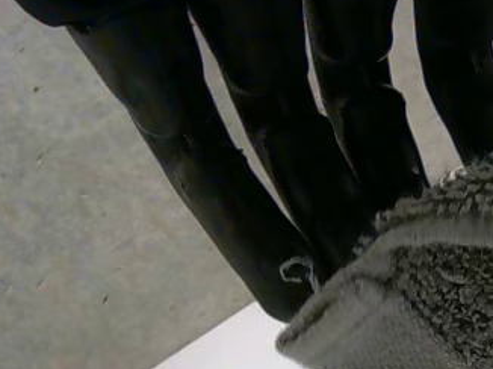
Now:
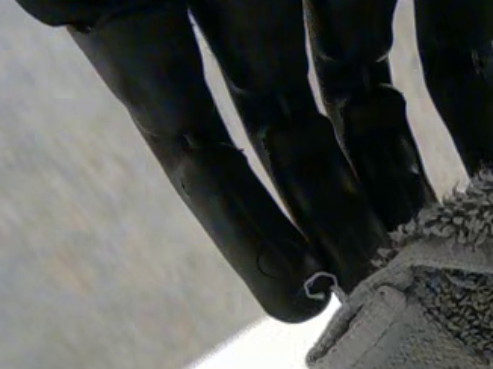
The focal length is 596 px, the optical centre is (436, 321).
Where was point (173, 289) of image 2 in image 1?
[90, 326]
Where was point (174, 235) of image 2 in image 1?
[90, 275]
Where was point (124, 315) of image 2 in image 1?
[42, 351]
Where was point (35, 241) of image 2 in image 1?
out of view
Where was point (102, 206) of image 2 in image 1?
[17, 250]
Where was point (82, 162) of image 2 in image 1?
out of view
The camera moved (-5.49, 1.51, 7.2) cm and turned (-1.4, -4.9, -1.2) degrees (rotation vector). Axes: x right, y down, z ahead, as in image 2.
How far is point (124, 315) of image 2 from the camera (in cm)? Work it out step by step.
Match in image 1: (42, 351)
Lens distortion: too large to triangulate
Depth by eye ~ 62.6 cm
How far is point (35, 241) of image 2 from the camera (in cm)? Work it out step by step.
Match in image 1: out of view, so can't triangulate
Depth by eye ~ 57.0 cm
